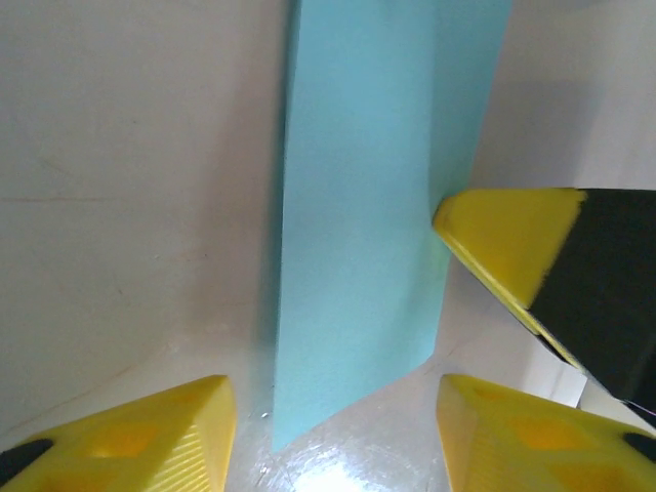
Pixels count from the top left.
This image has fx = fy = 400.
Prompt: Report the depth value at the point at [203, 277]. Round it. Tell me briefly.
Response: 0.10m or so.

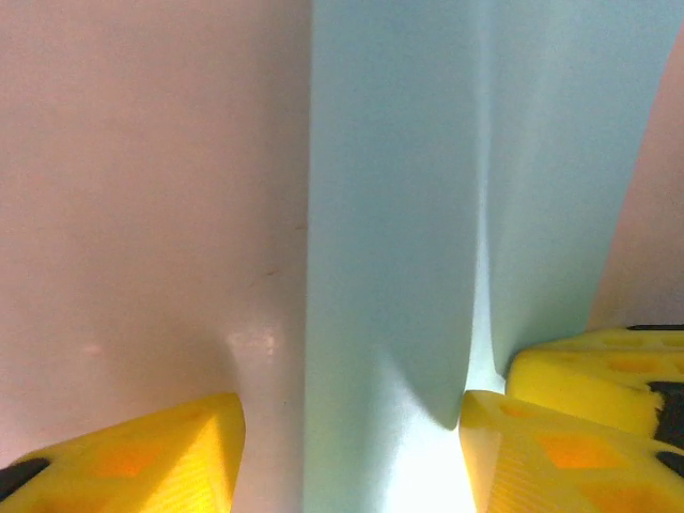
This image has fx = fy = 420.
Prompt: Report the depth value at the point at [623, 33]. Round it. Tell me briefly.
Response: 0.09m or so.

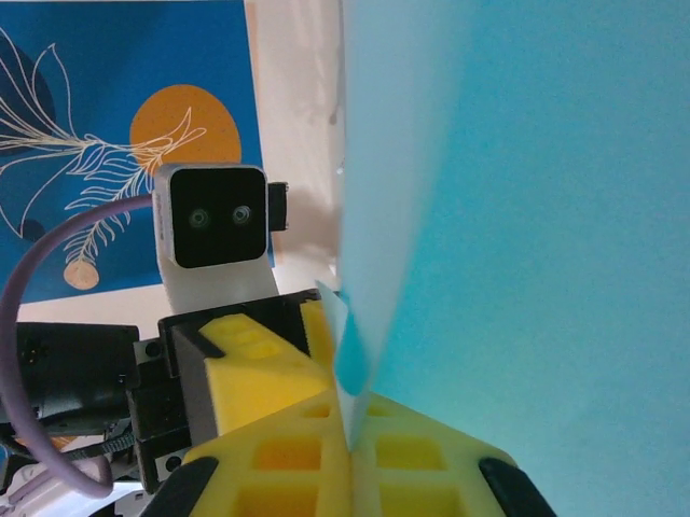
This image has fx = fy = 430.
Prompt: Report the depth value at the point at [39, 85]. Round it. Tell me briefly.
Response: 0.57m or so.

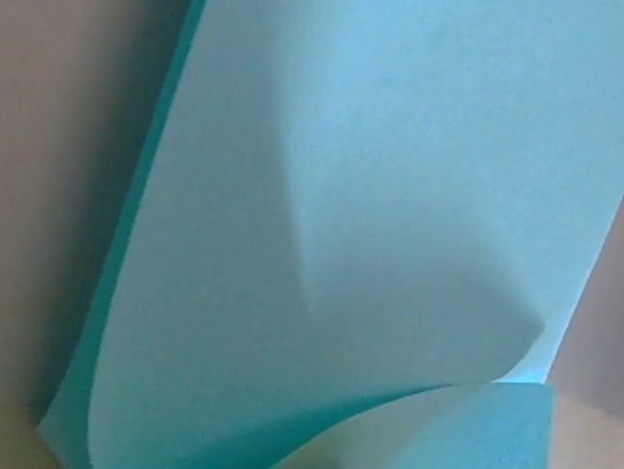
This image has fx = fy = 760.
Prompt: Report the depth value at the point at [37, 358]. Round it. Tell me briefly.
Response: 0.06m or so.

